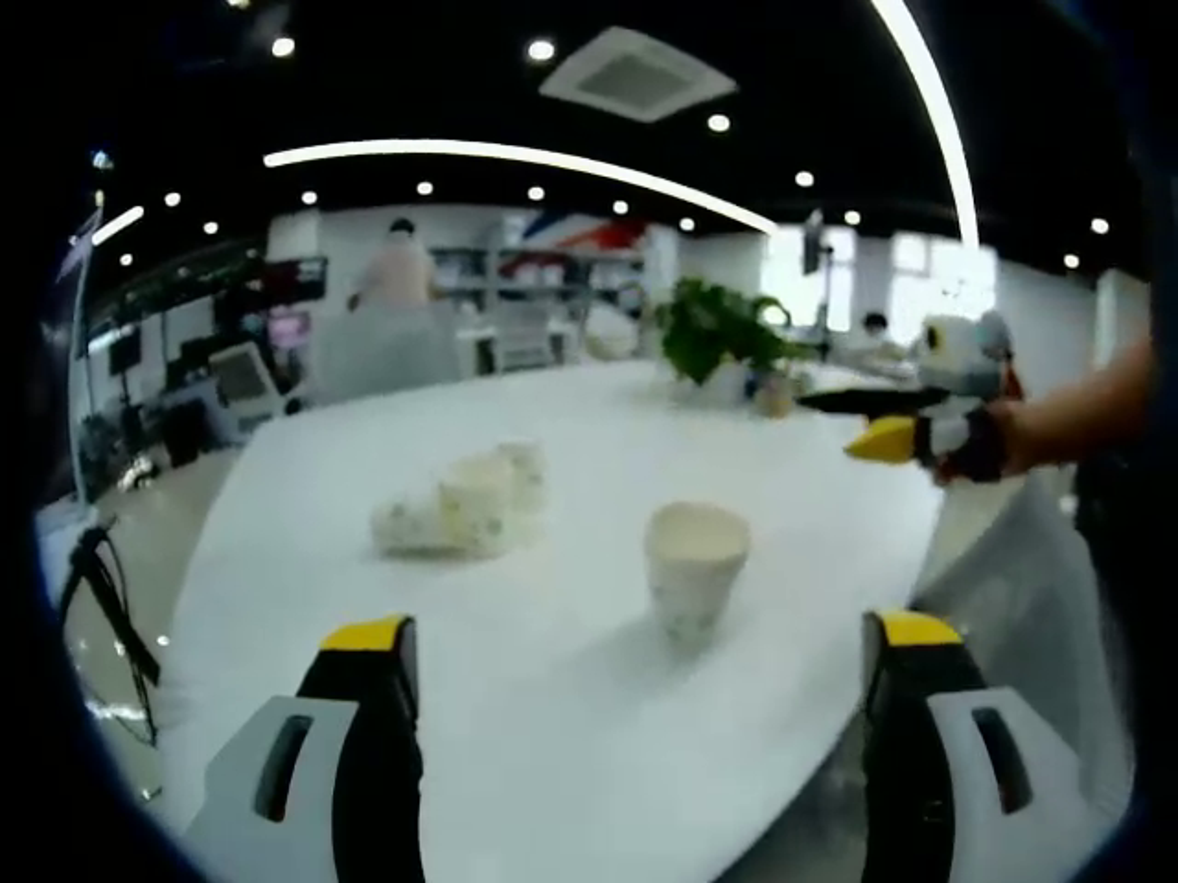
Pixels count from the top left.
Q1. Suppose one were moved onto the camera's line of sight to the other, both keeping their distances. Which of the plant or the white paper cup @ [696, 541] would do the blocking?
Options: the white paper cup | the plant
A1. the white paper cup

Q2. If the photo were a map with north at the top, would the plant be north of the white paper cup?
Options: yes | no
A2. yes

